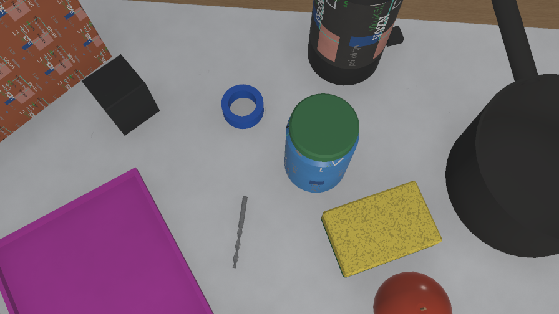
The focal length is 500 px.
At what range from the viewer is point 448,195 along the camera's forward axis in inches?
21.55

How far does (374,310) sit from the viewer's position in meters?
0.473

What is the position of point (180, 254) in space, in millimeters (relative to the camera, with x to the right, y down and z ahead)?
(-102, 101, 511)

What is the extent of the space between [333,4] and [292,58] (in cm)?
14.7

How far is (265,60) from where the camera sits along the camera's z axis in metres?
0.601

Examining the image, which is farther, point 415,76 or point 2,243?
point 415,76

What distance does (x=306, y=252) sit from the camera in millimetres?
526

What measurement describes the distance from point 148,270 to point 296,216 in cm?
16.5

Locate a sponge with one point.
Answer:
[380, 228]

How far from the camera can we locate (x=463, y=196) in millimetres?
507

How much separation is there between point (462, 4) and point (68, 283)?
154.8 cm

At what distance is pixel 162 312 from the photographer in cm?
50.2

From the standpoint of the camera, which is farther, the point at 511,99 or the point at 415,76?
the point at 415,76

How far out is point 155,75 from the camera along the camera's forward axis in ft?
1.947

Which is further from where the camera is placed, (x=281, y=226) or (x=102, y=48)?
(x=102, y=48)

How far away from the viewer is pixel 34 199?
0.542 m

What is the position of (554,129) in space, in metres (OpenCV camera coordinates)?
(0.316, -0.032, 0.569)

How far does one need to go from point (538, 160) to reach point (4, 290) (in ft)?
1.918

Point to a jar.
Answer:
(320,142)
